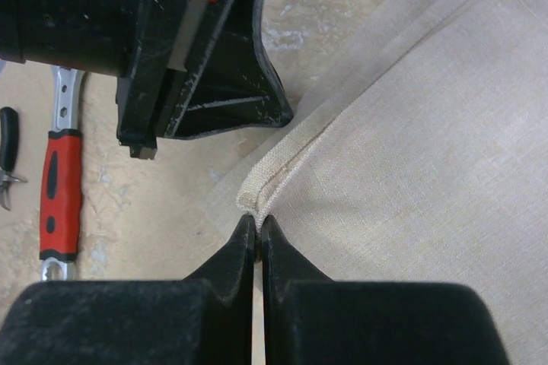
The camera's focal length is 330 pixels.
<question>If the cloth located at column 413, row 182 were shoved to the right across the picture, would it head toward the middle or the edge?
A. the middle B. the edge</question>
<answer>B</answer>
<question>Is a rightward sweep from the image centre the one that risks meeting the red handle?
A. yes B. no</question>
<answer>B</answer>
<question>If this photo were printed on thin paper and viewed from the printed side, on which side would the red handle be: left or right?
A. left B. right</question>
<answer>A</answer>
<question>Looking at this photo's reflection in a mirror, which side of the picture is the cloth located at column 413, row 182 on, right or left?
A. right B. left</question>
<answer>B</answer>
